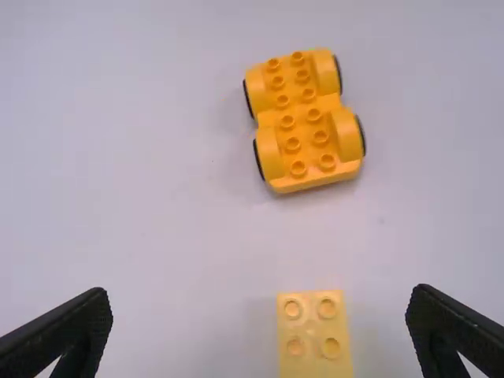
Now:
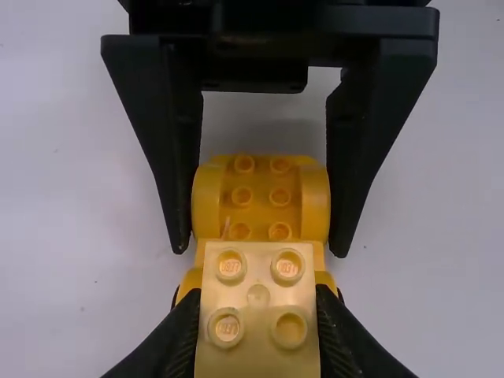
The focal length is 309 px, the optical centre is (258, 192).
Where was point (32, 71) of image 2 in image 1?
[115, 55]
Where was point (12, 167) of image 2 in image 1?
[130, 116]
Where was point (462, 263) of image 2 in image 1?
[458, 84]
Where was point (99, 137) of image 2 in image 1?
[179, 81]
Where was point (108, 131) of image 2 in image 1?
[184, 76]
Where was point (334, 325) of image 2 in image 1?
on the gripper
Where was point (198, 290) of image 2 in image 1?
on the gripper
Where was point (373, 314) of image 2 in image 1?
[401, 129]
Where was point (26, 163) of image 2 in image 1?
[138, 111]
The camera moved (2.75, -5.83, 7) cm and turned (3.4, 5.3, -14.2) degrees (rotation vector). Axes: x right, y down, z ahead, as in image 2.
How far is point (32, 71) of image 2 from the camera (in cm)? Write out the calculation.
Same point in image 1: (115, 55)
Lens distortion: small
Without the rotation = (115, 55) rotated by (-3.4, -5.3, 14.2) degrees = (121, 36)
Parallax in x = 121 − 32 = 89 px
Pixels from centre = 121 − 258 = -137 px
Depth = (focal length × move right − pixels from centre × move ahead) / parallax = (309 × 2.75 − (-137) × 7) / 89 = (849.75 − (-959)) / 89 = 1808.75 / 89 = 20.3 cm
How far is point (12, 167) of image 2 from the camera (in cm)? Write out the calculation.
Same point in image 1: (130, 116)
Lens distortion: small
Without the rotation = (130, 116) rotated by (-3.4, -5.3, 14.2) degrees = (119, 99)
Parallax in x = 119 − 12 = 107 px
Pixels from centre = 119 − 258 = -139 px
Depth = (focal length × move right − pixels from centre × move ahead) / parallax = (309 × 2.75 − (-139) × 7) / 107 = (849.75 − (-973)) / 107 = 1822.75 / 107 = 17.0 cm
